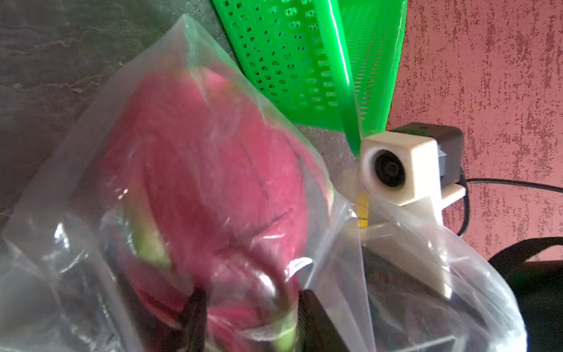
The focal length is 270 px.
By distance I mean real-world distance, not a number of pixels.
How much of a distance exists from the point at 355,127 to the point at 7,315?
0.192 m

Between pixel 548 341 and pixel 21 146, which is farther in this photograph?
pixel 548 341

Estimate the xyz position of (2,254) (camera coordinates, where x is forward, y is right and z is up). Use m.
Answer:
(0.097, -0.110, -0.029)

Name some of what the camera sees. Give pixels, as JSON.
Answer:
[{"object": "dragon fruit", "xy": [217, 179]}, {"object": "clear zip-top bag", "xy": [59, 245]}]

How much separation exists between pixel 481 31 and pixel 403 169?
580 mm

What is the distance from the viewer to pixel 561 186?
1.829 ft

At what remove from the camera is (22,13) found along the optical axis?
9.4cm

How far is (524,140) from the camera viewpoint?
22.20 inches

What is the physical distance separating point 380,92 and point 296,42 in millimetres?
137

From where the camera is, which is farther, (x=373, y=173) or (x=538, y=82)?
(x=538, y=82)

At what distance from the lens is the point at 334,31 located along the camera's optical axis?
13.4 cm

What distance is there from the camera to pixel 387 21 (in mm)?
358

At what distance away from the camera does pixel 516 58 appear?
1.767ft

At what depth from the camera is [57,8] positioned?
0.105m

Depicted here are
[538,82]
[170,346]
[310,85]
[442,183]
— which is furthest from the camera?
[538,82]

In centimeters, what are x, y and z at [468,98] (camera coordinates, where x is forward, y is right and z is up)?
(58.6, 38.1, 15.3)

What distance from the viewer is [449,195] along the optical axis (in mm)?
153

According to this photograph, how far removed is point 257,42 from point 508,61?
588 millimetres
